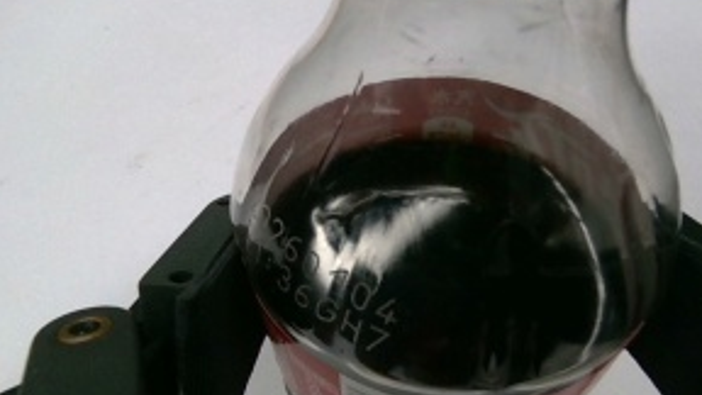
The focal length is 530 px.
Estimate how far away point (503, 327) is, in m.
0.07
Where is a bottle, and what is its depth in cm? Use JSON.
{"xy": [457, 213], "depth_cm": 6.7}
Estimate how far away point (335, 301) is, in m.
0.07
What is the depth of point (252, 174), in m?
0.08
